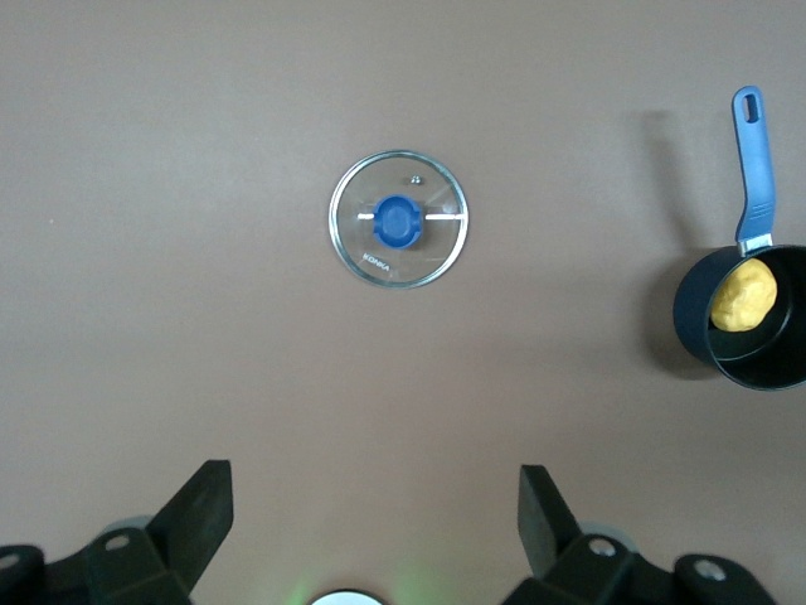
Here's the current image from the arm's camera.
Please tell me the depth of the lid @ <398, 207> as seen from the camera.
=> 556 mm.
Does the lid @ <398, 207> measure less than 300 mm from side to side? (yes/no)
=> Yes.
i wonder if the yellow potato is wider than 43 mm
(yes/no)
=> Yes.
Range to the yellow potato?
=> 570 mm.
